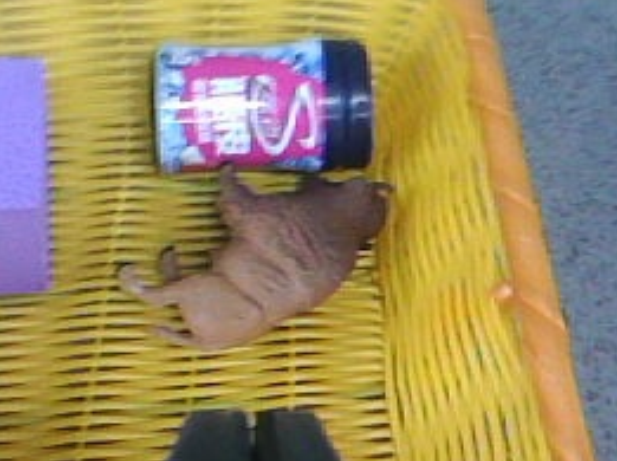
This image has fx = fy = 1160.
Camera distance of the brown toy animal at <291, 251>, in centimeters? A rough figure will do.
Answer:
39 centimeters.
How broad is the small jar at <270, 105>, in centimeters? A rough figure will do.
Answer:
It's about 4 centimeters across.
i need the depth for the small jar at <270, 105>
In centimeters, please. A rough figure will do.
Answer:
I'd estimate 41 centimeters.
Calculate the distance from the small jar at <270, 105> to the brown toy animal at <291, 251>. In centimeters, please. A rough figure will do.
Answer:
About 6 centimeters, straight-line.
